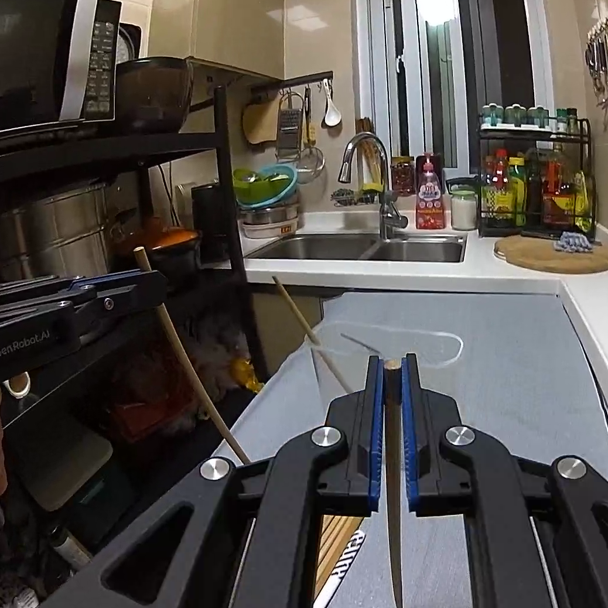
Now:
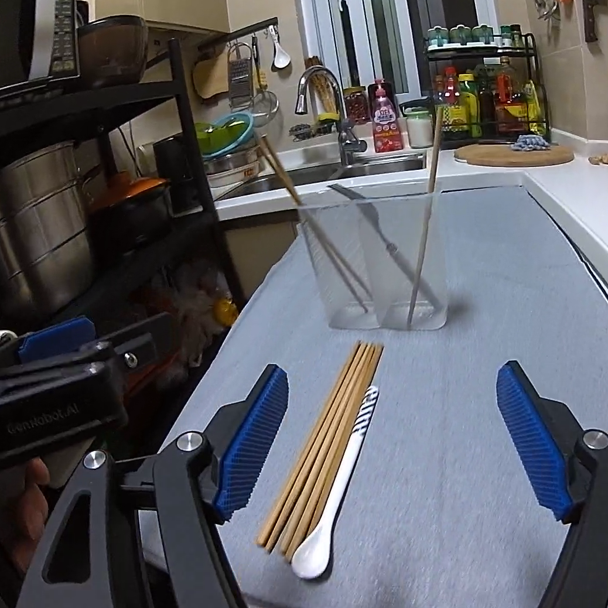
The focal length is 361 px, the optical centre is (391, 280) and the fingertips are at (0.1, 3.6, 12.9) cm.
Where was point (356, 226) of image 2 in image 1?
[364, 359]
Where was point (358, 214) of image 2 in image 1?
[367, 349]
